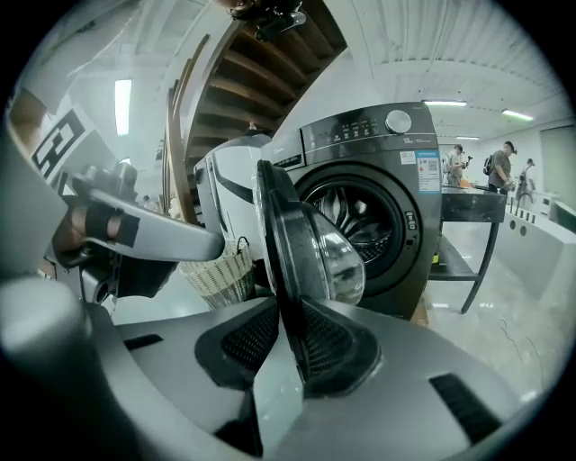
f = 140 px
Checking: how far is point (274, 115) from my camera right now? Report lengths in cm.
Answer:
158.5
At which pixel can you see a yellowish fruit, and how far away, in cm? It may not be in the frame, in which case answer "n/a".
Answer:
n/a
Tell me how far into the scene point (287, 107) sits, measured from the camera. Report lengths in cm.
Answer:
155.2
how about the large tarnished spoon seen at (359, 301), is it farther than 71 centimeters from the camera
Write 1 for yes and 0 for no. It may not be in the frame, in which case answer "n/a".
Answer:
n/a
